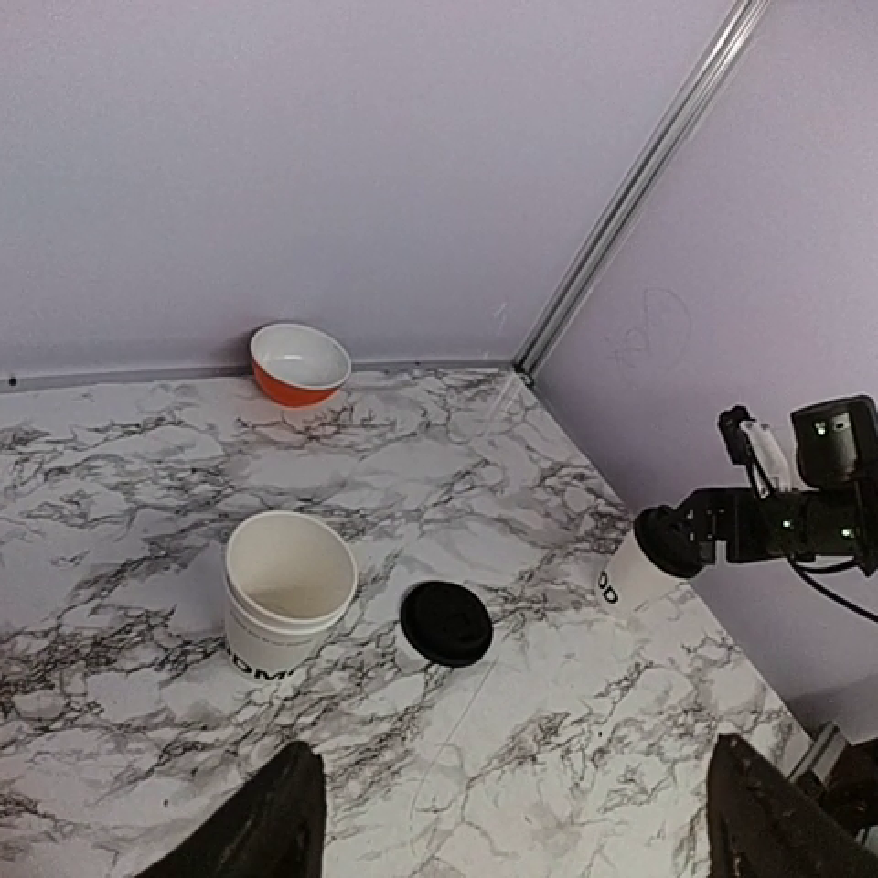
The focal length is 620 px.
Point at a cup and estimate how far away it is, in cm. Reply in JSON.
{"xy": [291, 575], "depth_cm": 41.7}
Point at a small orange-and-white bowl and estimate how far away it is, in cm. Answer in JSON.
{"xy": [300, 364], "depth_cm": 69.4}
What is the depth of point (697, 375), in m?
0.821
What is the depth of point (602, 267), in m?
0.912
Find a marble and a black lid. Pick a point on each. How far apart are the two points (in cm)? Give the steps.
Marble: pixel (85, 717), depth: about 33.7 cm
Black lid: pixel (447, 622), depth: about 53.9 cm
Difference across the image: about 24.5 cm
Depth difference = 53.9 - 33.7 = 20.2 cm
Distance = sqrt(difference across the image^2 + depth difference^2) = sqrt(24.5^2 + 20.2^2) = 31.8 cm
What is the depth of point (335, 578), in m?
0.406
